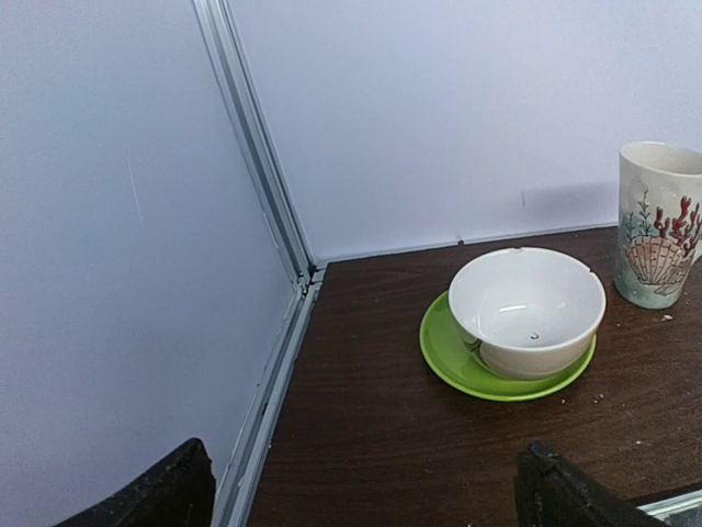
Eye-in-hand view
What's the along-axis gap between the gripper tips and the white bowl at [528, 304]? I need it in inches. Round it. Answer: 8
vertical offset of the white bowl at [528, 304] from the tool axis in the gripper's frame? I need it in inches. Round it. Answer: down by 2
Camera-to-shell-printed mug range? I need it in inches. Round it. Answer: 9
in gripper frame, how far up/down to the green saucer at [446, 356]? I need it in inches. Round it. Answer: down by 4
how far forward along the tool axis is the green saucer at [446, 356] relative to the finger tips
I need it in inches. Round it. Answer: 7
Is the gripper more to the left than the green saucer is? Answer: yes
